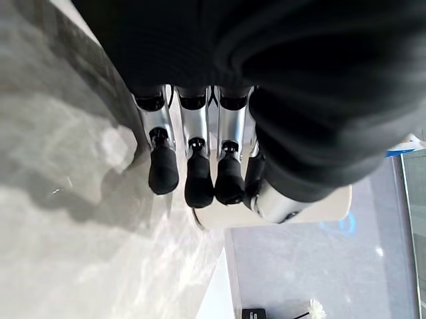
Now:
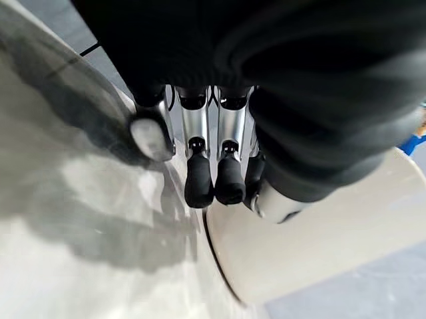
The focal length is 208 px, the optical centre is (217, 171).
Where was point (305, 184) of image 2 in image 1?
on the gripper
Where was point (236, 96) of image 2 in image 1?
on the gripper
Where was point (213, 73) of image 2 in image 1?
on the gripper
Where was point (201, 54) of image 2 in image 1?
on the gripper
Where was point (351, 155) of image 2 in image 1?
on the gripper
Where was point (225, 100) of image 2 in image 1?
on the gripper
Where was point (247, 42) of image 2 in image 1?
on the gripper
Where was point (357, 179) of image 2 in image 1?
on the gripper
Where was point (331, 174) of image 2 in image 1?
on the gripper
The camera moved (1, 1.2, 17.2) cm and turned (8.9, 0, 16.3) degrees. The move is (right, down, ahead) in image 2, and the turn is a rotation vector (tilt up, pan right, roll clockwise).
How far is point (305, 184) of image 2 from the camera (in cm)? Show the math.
In image 1: it moves with the camera, so can't triangulate
Depth by eye ≈ 7.8 cm
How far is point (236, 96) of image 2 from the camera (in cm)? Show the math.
In image 1: it moves with the camera, so can't triangulate
Depth by eye ≈ 11.7 cm
